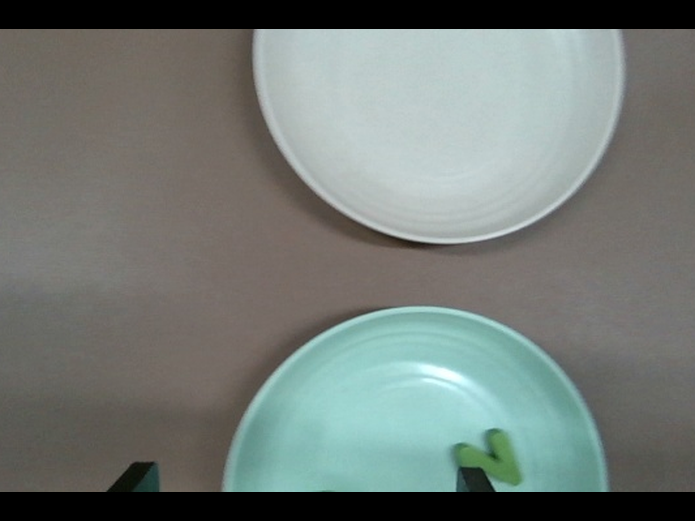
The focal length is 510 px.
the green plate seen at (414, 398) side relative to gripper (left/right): Right.
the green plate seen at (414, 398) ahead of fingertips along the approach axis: 11.4cm.
